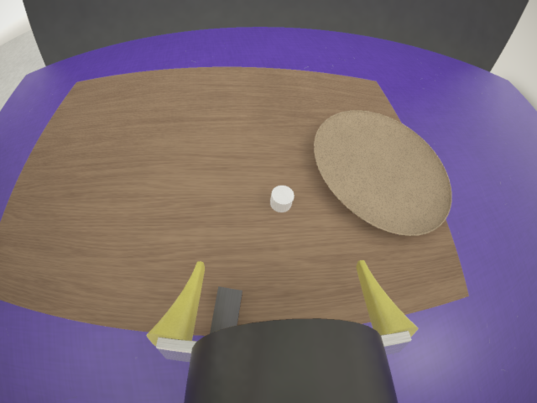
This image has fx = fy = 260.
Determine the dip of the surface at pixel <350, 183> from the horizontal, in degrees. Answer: 0
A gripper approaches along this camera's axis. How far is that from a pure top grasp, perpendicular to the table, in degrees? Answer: 32
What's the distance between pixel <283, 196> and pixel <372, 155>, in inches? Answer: 4.7
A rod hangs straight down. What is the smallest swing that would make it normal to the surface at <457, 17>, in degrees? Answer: 90
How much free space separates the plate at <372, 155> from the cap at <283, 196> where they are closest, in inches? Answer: 1.3
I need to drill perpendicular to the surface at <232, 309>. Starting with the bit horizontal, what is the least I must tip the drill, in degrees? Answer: 90
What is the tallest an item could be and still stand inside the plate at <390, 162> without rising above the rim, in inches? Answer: 0.4
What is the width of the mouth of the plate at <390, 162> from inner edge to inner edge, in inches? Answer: 6.3
